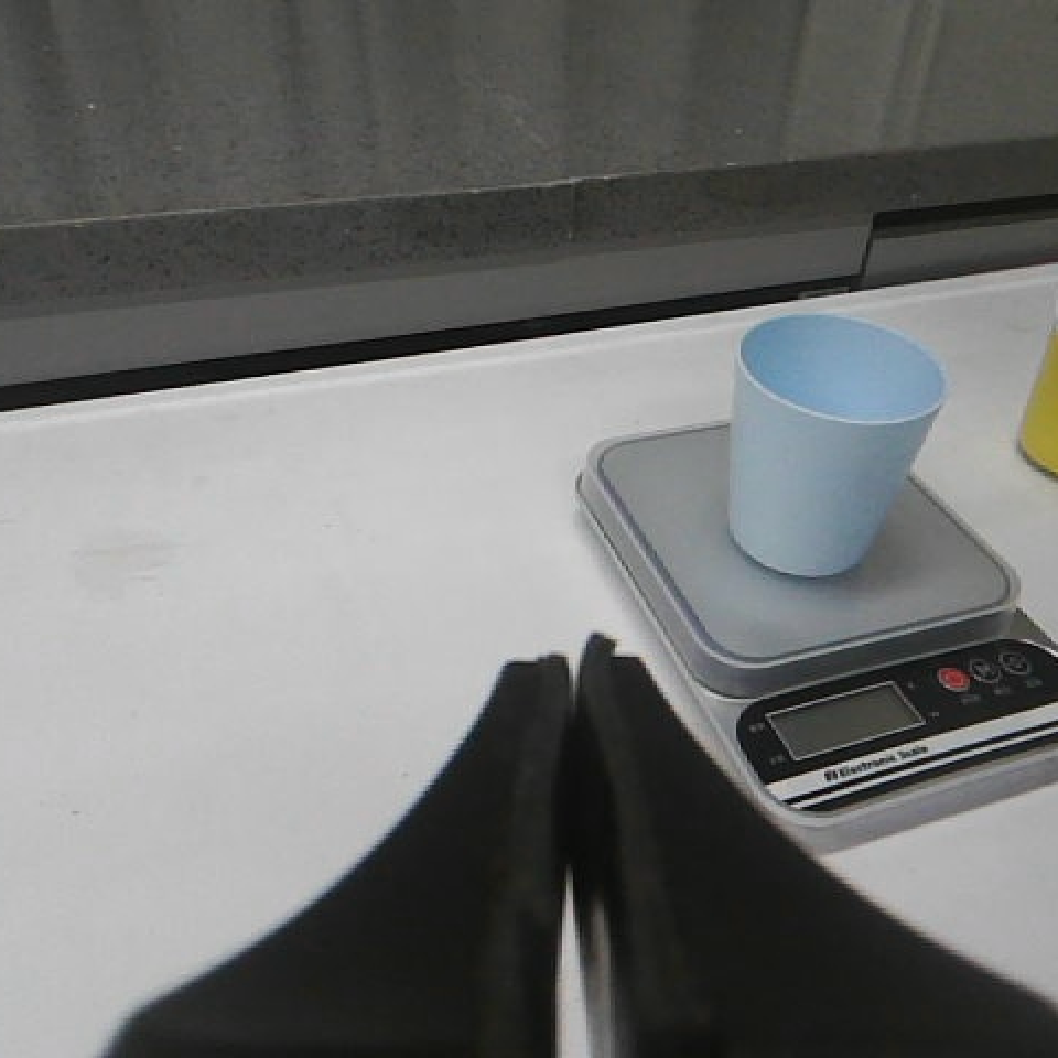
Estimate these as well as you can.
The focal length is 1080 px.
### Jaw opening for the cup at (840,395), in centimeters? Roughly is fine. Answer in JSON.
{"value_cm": 7}

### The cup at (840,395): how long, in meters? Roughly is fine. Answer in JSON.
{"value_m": 0.10}

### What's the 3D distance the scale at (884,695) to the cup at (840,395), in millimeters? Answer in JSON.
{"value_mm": 117}

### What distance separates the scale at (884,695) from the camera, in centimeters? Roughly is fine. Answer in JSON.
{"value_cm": 40}

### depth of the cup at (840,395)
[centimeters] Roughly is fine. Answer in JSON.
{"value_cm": 43}

